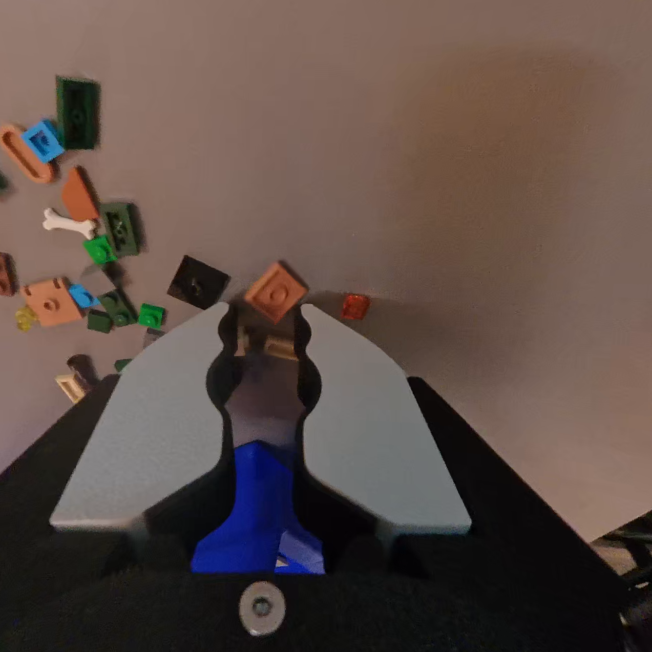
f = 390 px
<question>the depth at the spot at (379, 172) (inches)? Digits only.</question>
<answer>4.6</answer>
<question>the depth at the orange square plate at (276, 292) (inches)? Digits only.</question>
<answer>5.4</answer>
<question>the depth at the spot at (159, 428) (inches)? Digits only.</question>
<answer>2.9</answer>
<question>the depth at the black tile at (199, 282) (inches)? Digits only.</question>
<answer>5.1</answer>
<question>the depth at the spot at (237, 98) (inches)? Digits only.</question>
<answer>3.9</answer>
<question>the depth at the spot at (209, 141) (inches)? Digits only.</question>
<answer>4.1</answer>
